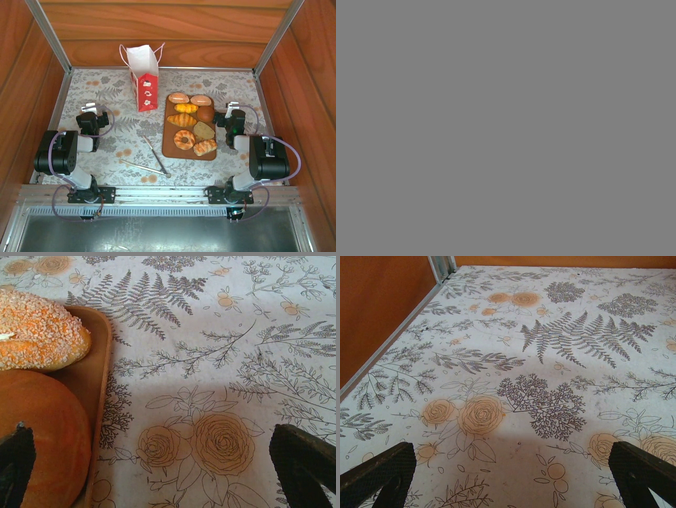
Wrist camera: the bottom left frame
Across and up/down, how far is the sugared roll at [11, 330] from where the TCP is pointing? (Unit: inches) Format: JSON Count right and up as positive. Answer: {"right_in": -3.5, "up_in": 0.5}
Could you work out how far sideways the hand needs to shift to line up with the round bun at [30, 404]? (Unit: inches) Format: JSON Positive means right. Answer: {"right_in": -2.5}
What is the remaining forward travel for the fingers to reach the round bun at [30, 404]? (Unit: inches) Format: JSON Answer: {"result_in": 1.3}
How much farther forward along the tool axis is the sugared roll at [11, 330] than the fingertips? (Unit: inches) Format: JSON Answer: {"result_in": 3.0}
